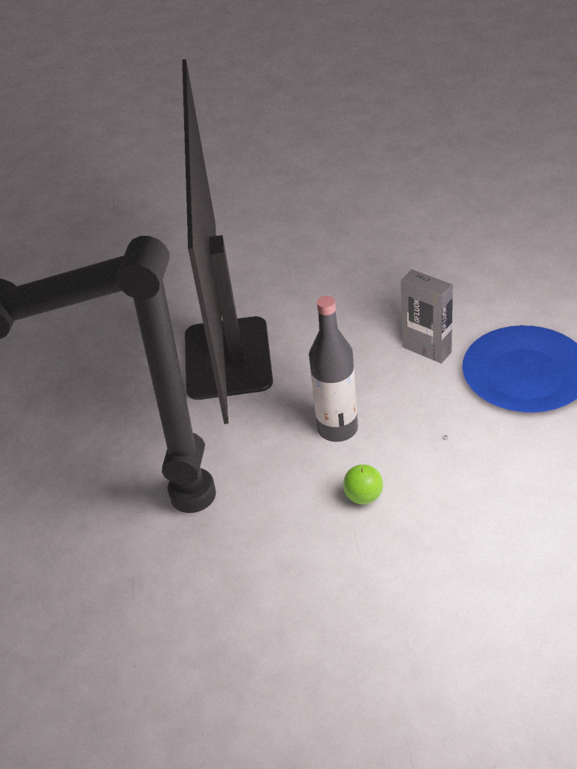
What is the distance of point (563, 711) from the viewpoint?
1.448 meters

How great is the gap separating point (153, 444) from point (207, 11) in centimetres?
185.7

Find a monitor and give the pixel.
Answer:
(215,294)

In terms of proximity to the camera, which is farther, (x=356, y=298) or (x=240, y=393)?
(x=356, y=298)

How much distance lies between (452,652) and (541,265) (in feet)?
3.136

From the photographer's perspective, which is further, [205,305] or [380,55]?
[380,55]

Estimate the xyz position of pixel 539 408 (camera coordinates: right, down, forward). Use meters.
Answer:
(0.455, 0.043, 1.847)

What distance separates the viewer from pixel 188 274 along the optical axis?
2263 millimetres

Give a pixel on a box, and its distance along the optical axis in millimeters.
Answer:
(427, 315), 1920 millimeters

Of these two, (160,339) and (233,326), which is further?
(233,326)

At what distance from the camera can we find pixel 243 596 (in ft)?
5.379

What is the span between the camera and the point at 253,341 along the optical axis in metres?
2.066

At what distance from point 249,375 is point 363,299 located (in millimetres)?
320

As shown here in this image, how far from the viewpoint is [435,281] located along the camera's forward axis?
188.9 cm

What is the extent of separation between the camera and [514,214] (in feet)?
7.560

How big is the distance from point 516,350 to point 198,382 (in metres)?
0.621

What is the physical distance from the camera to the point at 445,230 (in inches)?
89.97

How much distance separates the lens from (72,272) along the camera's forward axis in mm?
1462

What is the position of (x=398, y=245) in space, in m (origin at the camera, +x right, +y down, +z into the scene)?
(0.244, -0.307, 2.262)
